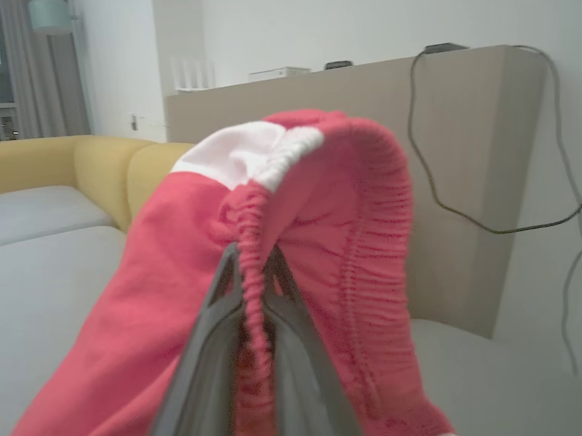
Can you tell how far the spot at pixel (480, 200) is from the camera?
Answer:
0.723 metres
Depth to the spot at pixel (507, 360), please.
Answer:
0.610 metres
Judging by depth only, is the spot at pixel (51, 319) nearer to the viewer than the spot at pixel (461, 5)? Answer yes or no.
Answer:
yes
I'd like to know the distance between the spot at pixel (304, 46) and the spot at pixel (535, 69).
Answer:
0.783 metres
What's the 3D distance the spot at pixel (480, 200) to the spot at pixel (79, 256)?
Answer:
1.107 metres
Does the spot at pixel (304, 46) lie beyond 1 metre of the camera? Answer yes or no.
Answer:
yes
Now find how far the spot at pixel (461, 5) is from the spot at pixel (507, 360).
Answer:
0.827 metres
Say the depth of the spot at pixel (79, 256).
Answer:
1.013 metres
